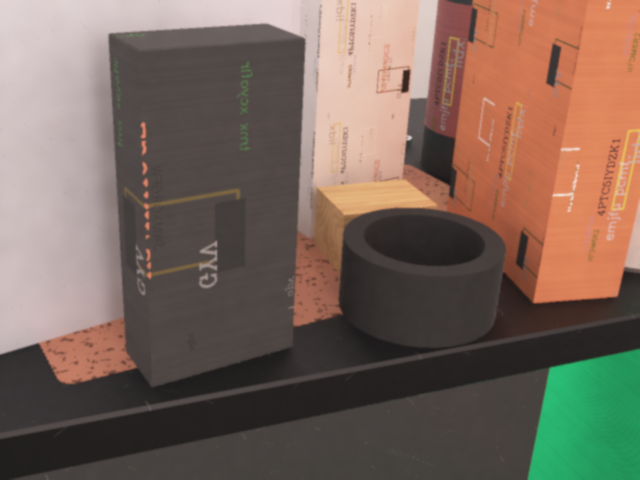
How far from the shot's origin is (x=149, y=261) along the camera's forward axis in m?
0.41

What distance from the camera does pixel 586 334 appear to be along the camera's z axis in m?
0.53

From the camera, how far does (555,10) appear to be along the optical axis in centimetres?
50.3

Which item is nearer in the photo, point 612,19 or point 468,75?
point 612,19

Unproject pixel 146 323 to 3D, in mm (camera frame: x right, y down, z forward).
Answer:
(-90, 43, 431)

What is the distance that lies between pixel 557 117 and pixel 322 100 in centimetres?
16.3

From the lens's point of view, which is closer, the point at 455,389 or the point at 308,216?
the point at 308,216

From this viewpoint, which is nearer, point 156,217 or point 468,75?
point 156,217

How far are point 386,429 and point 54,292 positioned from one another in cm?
116.3

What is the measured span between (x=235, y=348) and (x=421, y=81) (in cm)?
323.7

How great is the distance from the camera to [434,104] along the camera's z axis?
74.9 cm

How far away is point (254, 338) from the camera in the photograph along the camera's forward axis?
1.538 feet

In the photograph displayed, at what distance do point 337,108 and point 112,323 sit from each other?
0.22m

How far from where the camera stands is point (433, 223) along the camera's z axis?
556 mm

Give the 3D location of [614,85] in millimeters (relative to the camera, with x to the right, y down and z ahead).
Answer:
(175, -92, 495)

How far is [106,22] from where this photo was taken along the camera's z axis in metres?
0.43

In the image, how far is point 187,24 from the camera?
1.520 feet
